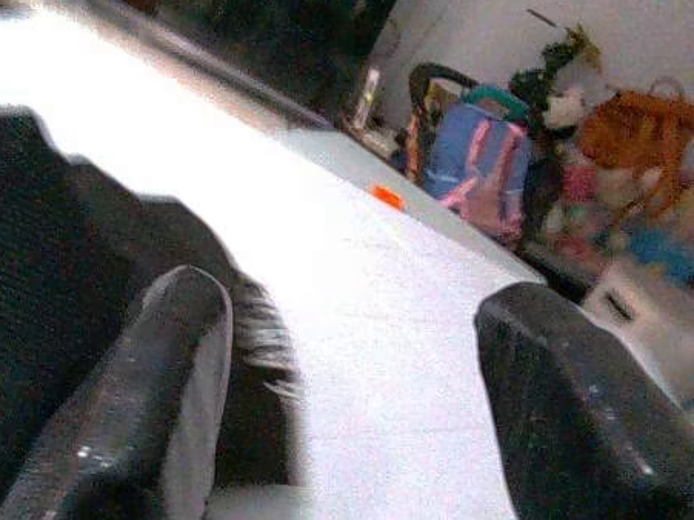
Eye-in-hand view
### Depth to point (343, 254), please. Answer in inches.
In camera coordinates, point (343, 254) has a depth of 21.4 inches.

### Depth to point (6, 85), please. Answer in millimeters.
The distance between the lens and point (6, 85) is 504 millimeters.

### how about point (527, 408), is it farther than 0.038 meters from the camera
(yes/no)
Yes.

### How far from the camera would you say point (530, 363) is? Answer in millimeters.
From where the picture was taken, point (530, 363) is about 82 millimeters away.

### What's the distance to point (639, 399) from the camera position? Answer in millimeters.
From the viewpoint of this photo, point (639, 399) is 68 millimeters away.

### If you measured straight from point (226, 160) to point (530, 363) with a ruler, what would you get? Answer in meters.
The Euclidean distance from point (226, 160) to point (530, 363) measures 0.537 meters.

